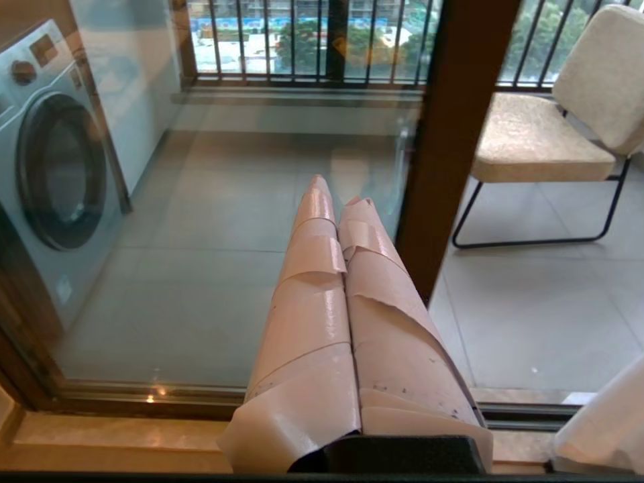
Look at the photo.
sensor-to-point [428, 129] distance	625 mm
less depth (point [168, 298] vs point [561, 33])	point [168, 298]
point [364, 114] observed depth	615 mm
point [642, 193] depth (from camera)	2138 mm
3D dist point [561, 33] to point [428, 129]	1989 mm
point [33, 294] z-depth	882 mm
